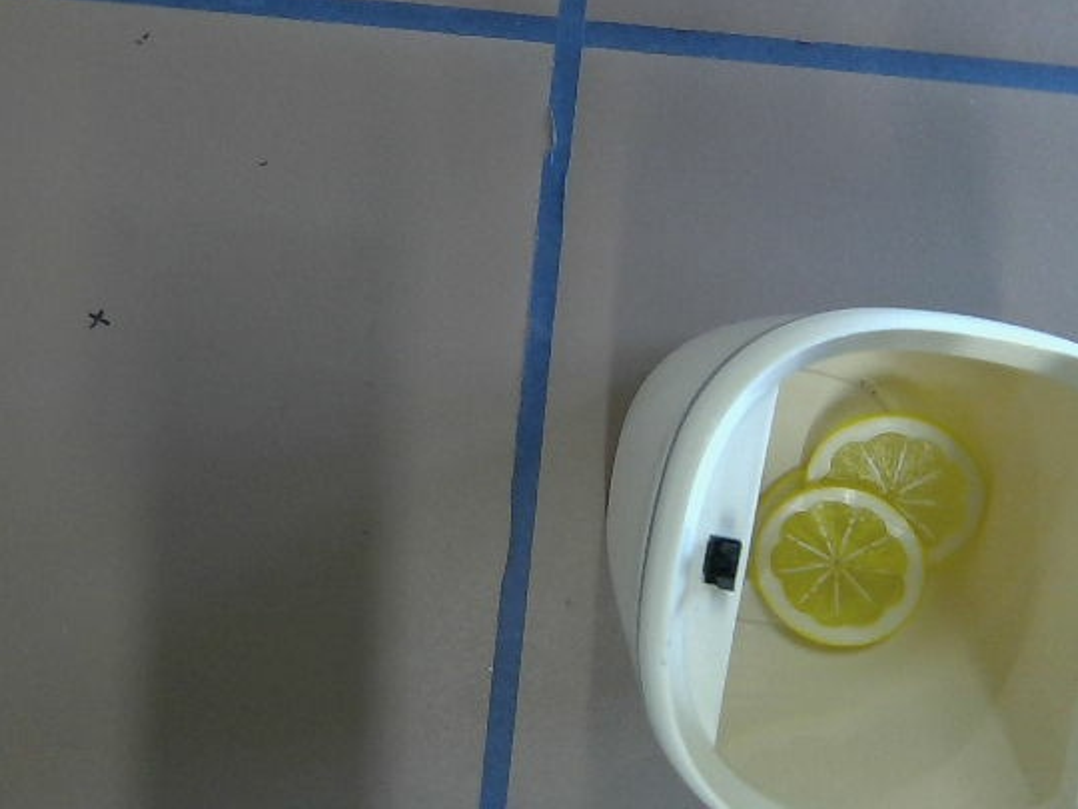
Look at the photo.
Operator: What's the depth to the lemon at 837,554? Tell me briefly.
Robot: 33.6cm, roughly.
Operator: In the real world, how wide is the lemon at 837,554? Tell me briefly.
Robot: About 6.3cm across.
